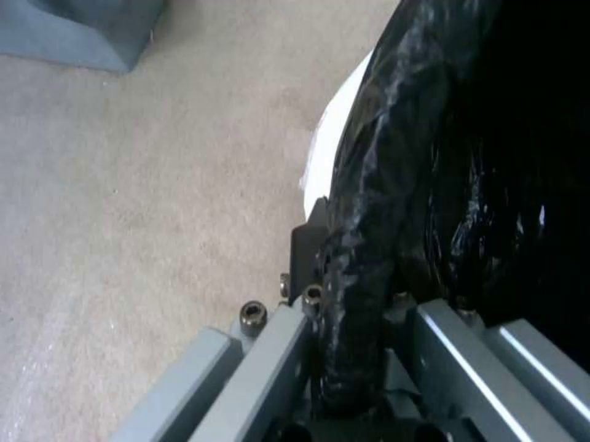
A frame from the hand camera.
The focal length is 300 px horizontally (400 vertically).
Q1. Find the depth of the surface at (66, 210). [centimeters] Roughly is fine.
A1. ~57 centimeters

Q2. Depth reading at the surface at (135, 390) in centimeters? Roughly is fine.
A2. ~44 centimeters

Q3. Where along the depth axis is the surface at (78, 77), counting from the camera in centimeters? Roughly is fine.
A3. ~67 centimeters

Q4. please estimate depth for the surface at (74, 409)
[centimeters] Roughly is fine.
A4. ~45 centimeters

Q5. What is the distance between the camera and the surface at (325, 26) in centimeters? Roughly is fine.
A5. ~55 centimeters

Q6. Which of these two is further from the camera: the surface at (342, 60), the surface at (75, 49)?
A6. the surface at (75, 49)

